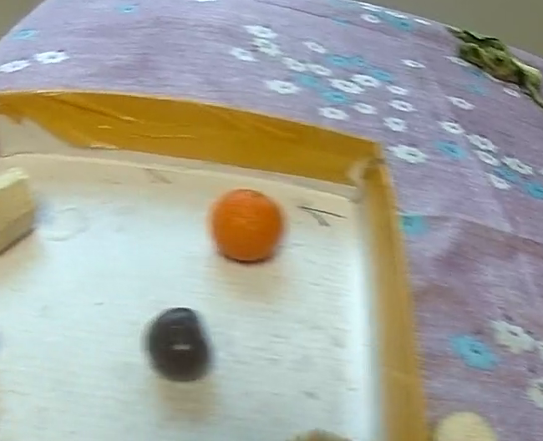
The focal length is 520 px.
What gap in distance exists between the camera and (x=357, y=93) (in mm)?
417

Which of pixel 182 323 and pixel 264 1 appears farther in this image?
pixel 264 1

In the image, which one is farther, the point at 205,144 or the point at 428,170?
the point at 428,170

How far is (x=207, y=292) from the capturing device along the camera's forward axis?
9.08 inches

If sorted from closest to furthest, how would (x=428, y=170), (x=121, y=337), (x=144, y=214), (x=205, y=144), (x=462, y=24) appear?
(x=121, y=337) → (x=144, y=214) → (x=205, y=144) → (x=428, y=170) → (x=462, y=24)

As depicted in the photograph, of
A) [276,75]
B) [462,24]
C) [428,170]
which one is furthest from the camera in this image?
[462,24]

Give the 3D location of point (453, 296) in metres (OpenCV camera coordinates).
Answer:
(0.095, 0.037, 0.256)

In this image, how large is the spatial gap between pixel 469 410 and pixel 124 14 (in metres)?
0.453

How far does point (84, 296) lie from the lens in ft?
0.712

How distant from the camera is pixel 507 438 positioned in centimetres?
19.9

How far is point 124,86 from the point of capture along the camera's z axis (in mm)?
365

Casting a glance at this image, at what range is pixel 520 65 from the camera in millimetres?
526

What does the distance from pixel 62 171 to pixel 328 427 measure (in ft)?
0.665

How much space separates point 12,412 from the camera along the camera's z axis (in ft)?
0.559

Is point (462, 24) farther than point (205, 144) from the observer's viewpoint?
Yes

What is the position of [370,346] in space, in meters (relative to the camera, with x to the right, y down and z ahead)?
(0.044, 0.055, 0.220)

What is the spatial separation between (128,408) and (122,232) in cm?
9.7

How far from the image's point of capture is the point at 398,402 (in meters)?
0.174

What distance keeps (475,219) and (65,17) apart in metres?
0.417

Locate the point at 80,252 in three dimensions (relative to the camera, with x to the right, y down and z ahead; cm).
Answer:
(-9.1, 1.1, 23.6)

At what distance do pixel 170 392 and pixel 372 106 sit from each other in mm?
291

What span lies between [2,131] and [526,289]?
12.65 inches

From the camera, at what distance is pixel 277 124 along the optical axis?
279mm
